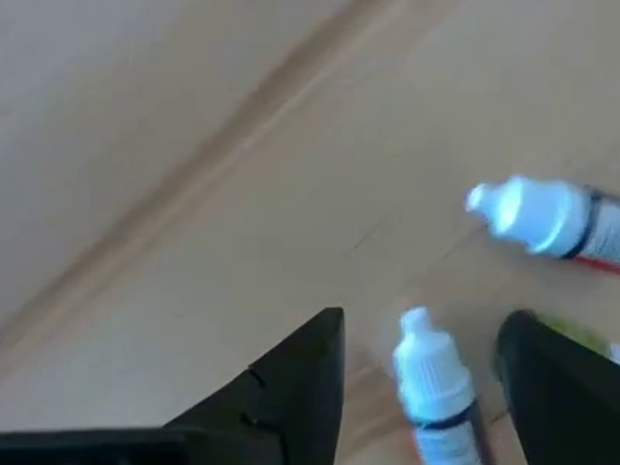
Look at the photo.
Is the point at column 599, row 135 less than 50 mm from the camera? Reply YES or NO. NO
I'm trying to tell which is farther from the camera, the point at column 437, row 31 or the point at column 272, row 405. the point at column 437, row 31
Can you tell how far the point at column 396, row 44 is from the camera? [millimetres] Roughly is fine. 118 mm
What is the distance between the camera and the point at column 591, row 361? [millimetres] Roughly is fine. 74 mm
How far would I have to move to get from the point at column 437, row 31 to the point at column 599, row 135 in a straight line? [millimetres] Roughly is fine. 51 mm
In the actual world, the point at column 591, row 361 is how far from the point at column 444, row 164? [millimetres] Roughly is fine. 63 mm
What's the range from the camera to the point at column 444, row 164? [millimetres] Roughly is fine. 122 mm
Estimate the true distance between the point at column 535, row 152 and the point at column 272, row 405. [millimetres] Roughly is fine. 95 mm
